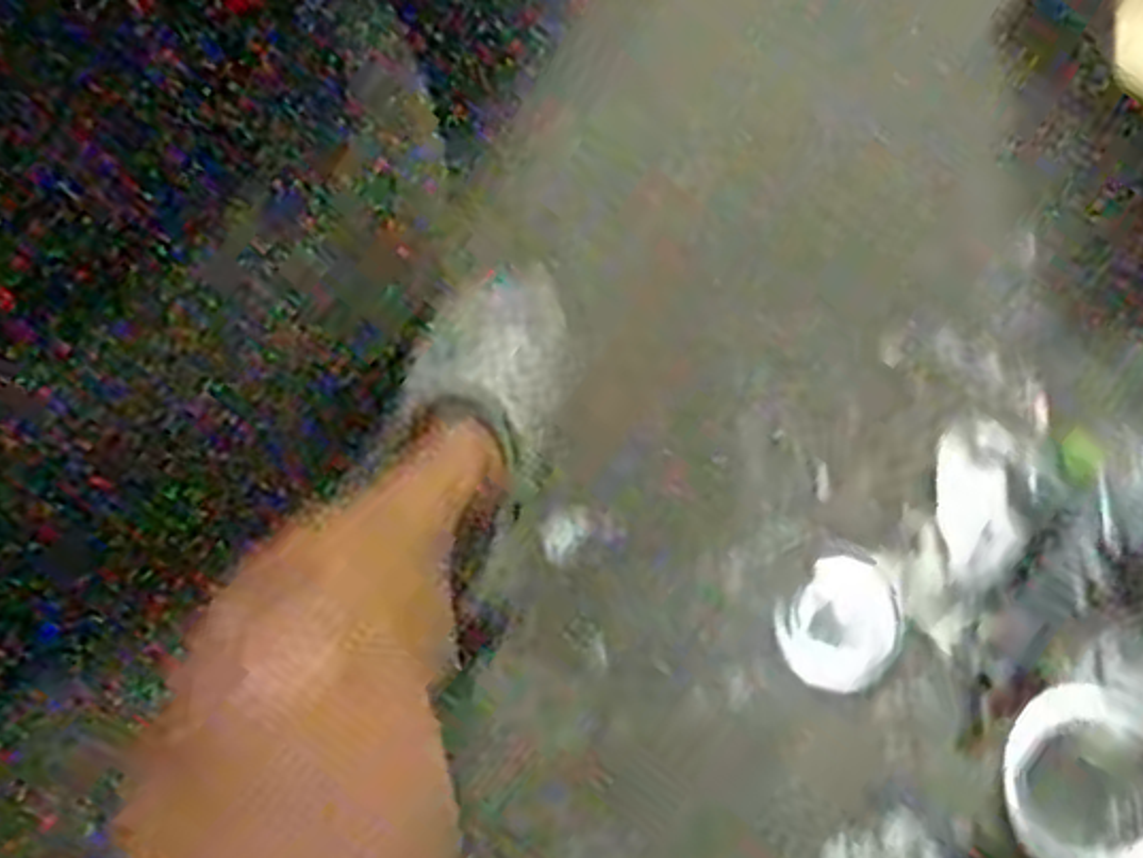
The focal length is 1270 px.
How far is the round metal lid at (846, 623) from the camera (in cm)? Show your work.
Endpoints: (843, 552), (843, 694)
Real size ≈ 10.6 cm
Apparent size = 694 - 552 = 142 px
Distance from the camera = focal length * real size / apparent size = 1270 * 10.6 / 142 = 94.8 cm
